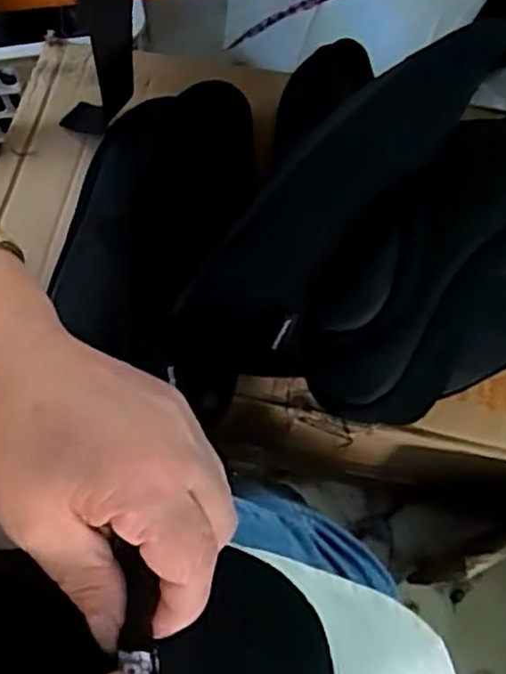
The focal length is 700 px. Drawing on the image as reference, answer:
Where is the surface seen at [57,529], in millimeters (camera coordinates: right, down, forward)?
(-70, 66, 254)

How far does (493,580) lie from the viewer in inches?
30.57

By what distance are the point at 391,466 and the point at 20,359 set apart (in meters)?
0.453

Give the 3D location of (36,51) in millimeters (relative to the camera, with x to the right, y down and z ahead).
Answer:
(-217, -288, 648)

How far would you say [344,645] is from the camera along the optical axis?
32.7 cm

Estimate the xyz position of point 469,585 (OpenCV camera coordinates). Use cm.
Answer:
(21.7, 24.5, 77.7)

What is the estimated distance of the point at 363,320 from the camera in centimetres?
40.7

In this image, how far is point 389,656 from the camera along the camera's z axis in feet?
1.075

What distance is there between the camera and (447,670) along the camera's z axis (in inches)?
13.42

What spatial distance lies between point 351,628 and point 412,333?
0.156m

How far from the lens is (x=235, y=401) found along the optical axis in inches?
21.89

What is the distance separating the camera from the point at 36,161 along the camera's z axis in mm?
591

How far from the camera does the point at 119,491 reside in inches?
9.47

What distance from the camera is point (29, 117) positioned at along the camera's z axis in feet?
1.993
